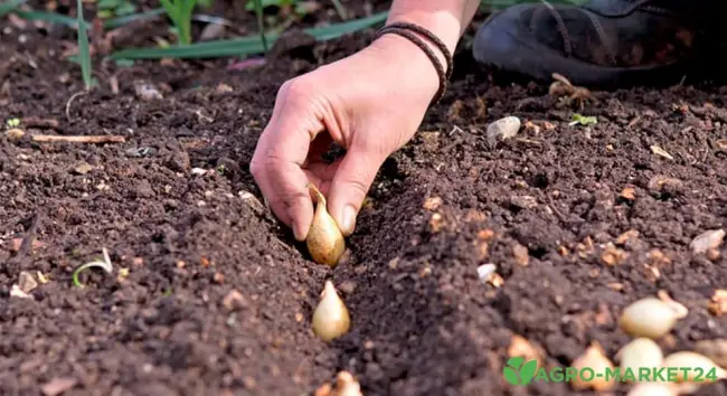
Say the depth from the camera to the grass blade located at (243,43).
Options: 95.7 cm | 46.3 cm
95.7 cm
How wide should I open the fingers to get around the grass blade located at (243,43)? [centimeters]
1.2 cm
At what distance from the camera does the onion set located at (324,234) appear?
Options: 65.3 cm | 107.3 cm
65.3 cm
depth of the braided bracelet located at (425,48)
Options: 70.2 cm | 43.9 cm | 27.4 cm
70.2 cm
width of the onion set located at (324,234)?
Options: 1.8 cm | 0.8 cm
1.8 cm
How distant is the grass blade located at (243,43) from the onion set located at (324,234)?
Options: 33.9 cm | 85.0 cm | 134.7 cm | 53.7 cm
33.9 cm
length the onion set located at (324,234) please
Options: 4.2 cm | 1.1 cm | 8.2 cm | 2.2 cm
4.2 cm
